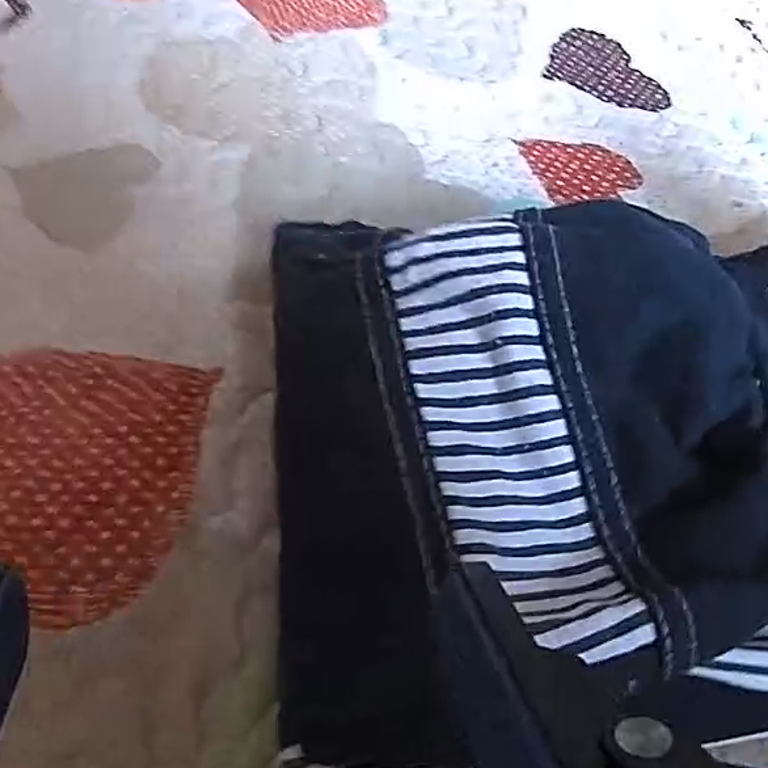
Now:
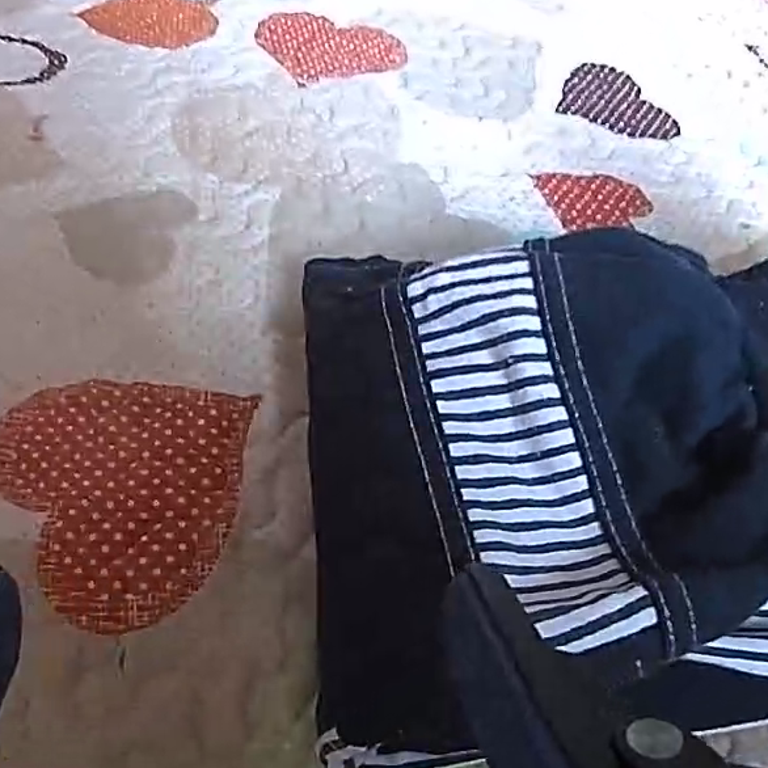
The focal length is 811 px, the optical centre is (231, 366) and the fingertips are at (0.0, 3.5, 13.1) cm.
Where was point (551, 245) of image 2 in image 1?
[544, 217]
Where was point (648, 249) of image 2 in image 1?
[645, 224]
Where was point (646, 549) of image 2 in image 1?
[643, 556]
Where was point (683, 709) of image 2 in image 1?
[677, 720]
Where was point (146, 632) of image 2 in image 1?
[93, 626]
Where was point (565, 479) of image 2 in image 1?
[555, 474]
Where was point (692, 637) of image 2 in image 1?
[691, 655]
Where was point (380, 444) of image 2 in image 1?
[353, 427]
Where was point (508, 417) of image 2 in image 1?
[494, 404]
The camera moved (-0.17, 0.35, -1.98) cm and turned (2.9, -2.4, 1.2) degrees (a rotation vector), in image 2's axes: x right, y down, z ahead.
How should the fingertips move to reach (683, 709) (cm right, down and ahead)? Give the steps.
Same point in image 1: (677, 720)
Lens distortion: large, but it has little effect on this depth
With the camera's turn undone = (677, 720) rotated by (-2.9, 2.4, -1.2) degrees = (742, 769)
Shift in y = 769 - 709 = 60 px
Pixels from centre = 769 - 366 = 403 px
Depth = (focal length · move down - pixels from centre · move ahead) / shift = (811 · 0.35 - 403 · (-1.98)) / 60 = (283.85 - (-797.94)) / 60 = 1081.79 / 60 = 18.0 cm
Right of the camera ≈ 12.2 cm
Down from the camera ≈ 9.3 cm
From the fingertips = (right, down, depth) - fingertips = (12.2, 9.3, 18.0) - (0.0, 3.5, 13.1) = (12.2, 5.8, 4.9) cm
Between the fingers? no
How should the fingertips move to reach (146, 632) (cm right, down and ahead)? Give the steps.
Same point in image 1: (93, 626)
Lens distortion: small
With the camera's turn undone = (93, 626) rotated by (-2.9, 2.4, -1.2) degrees = (132, 673)
Shift in y = 673 - 632 = 41 px
Pixels from centre = 673 - 366 = 307 px
Depth = (focal length · move down - pixels from centre · move ahead) / shift = (811 · 0.35 - 307 · (-1.98)) / 41 = (283.85 - (-607.86)) / 41 = 891.71 / 41 = 21.7 cm
Right of the camera ≈ -2.4 cm
Down from the camera ≈ 7.5 cm
From the fingertips = (right, down, depth) - fingertips = (-2.4, 7.5, 21.7) - (0.0, 3.5, 13.1) = (-2.4, 4.0, 8.6) cm
Between the fingers? no
